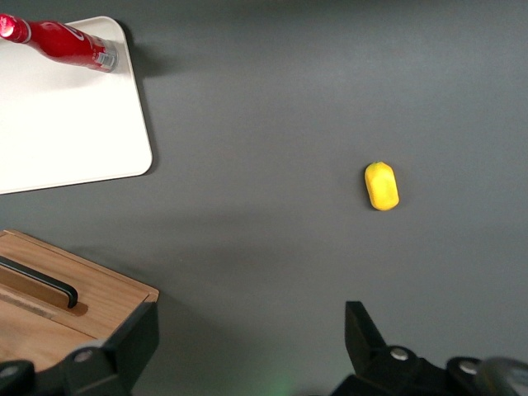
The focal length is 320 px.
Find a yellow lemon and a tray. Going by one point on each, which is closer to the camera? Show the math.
Yellow lemon: pixel (381, 185), depth ≈ 50.1 cm
Tray: pixel (66, 124), depth ≈ 57.8 cm
Depths: 50.1 < 57.8
Closer to the camera: yellow lemon
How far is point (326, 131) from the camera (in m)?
0.534
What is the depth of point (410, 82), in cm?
50.2
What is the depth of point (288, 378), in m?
0.668
